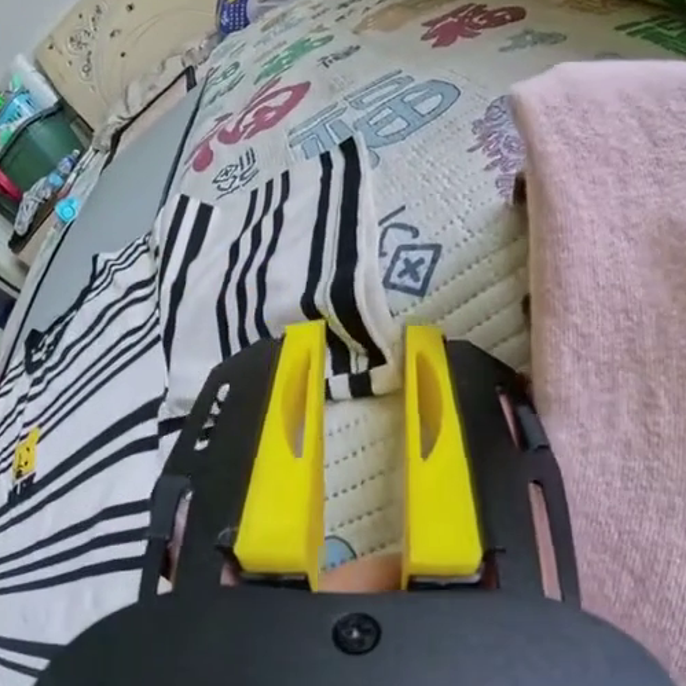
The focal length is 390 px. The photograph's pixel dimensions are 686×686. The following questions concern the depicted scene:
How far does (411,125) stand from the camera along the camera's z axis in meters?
0.263

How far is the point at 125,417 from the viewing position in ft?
0.858

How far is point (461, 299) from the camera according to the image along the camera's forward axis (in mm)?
172

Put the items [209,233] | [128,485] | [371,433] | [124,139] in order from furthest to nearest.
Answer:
[124,139] → [209,233] → [128,485] → [371,433]

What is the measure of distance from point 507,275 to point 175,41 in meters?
2.115

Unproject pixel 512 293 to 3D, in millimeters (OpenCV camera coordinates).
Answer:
(75, -22, 161)

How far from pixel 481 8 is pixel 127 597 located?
25.72 inches

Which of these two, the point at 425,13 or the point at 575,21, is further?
the point at 425,13

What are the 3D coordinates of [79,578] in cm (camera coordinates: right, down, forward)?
(-18.8, 16.6, 21.0)

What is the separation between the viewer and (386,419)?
162mm

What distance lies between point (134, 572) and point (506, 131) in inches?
13.86

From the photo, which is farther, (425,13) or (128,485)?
(425,13)

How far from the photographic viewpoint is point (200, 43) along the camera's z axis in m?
1.315

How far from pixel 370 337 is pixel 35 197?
2107mm

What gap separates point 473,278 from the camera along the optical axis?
17.4 cm

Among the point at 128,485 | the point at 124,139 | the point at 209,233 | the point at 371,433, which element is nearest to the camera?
the point at 371,433

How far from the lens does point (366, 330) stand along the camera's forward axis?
17.4 centimetres

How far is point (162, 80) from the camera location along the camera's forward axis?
1.287 m

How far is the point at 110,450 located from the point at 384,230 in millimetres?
245

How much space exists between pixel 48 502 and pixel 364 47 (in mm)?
615

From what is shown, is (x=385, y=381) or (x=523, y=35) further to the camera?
(x=523, y=35)

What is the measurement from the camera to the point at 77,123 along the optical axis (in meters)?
1.605

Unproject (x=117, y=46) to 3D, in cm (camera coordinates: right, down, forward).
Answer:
(-113.4, -145.4, 139.9)
